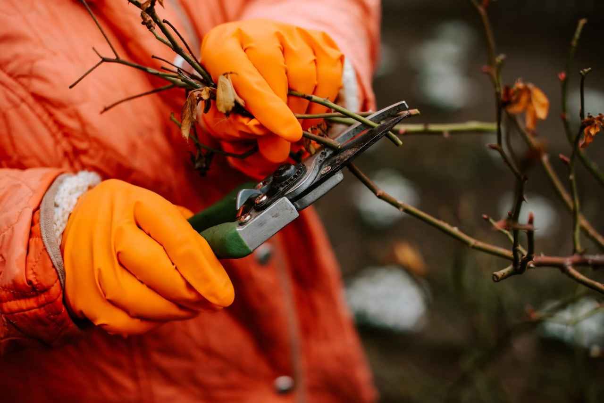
What depth would a depth sensor at the camera report for the pruning shears? Measure in meters.

0.434

In this picture, how far from the camera is the twig at pixel (x=572, y=165)? Measure in meters.

0.467

How far off is the white knit cuff at pixel (x=62, y=211) from the orange rubber glove at pixel (x=137, y=261)? Measure in meters.

0.061

